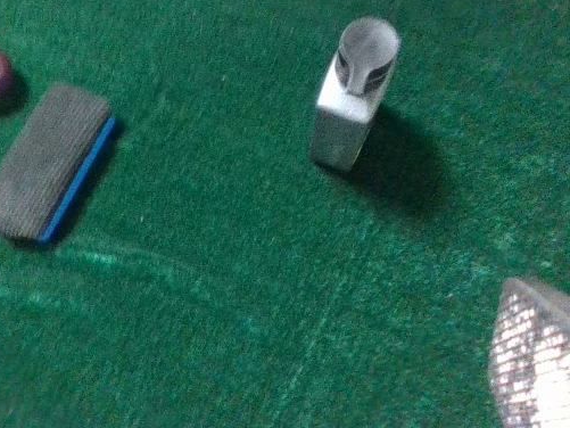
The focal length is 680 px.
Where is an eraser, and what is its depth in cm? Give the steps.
Location: (48, 161)
Edges: (5, 236), (92, 93)
Apparent size = √((92 − 5)² + (236 − 93)²) = 167 px
Real size ≈ 12.1 cm
Distance from the camera = focal length × real size ÷ apparent size = 680 × 12.1 ÷ 167 = 49.3 cm
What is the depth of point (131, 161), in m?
0.521
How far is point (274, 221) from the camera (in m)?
0.497
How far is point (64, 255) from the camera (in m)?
0.503
